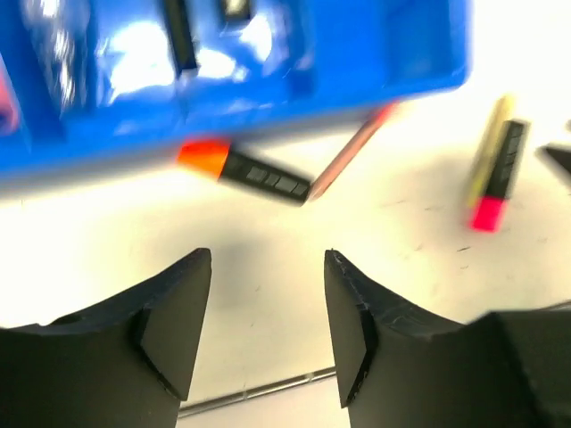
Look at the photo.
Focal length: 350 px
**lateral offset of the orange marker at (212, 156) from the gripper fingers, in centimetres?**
Close to 4 cm to the left.

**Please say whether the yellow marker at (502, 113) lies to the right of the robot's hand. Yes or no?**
Yes

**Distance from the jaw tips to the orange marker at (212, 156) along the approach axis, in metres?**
0.11 m more.

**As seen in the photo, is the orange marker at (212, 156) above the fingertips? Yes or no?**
Yes.

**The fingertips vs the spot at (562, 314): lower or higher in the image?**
The fingertips are higher in the image.

